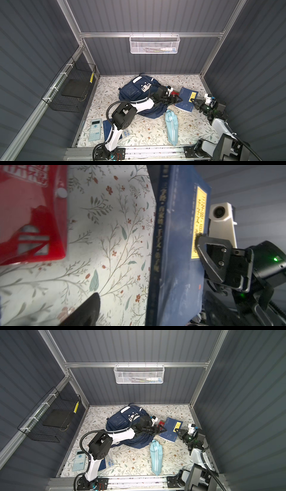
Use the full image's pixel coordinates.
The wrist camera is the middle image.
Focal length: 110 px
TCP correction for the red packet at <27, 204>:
13.4 centimetres left; 6.1 centimetres up
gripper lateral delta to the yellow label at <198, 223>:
6.6 centimetres right
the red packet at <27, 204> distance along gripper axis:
6.2 centimetres
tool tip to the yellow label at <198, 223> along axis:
7.7 centimetres
